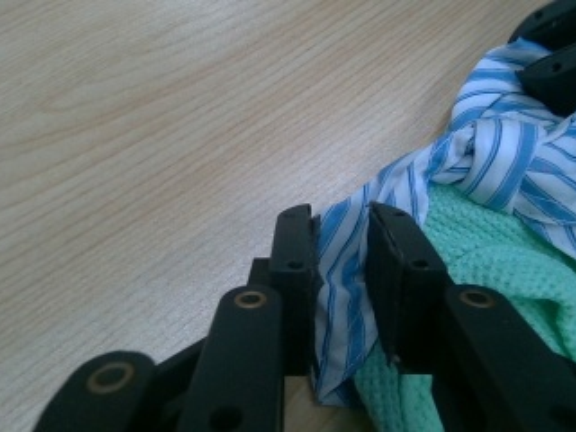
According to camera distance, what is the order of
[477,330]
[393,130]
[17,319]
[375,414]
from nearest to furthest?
[477,330] < [375,414] < [17,319] < [393,130]

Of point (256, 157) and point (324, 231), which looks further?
point (256, 157)

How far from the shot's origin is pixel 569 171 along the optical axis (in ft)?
0.300

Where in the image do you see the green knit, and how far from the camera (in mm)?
(504,265), 91 mm

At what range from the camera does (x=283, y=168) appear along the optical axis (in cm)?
12.4

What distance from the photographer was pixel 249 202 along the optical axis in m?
0.119

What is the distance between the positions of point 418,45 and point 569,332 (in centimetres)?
11.0

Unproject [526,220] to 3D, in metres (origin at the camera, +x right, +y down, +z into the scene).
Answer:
(0.060, 0.001, 0.096)

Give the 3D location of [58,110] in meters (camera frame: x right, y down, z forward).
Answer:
(-0.072, -0.033, 0.124)

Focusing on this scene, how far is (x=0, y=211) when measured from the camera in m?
0.112

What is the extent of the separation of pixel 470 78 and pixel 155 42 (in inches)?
4.13

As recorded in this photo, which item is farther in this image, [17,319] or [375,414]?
[17,319]

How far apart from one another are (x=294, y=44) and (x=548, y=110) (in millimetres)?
86

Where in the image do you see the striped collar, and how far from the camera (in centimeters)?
[567,171], 9.2 centimeters

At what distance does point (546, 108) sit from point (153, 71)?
0.411ft

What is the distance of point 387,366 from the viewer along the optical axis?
0.081 metres

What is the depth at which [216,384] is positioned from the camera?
5.2cm

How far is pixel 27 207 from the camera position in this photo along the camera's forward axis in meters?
0.113

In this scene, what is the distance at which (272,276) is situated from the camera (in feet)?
0.238
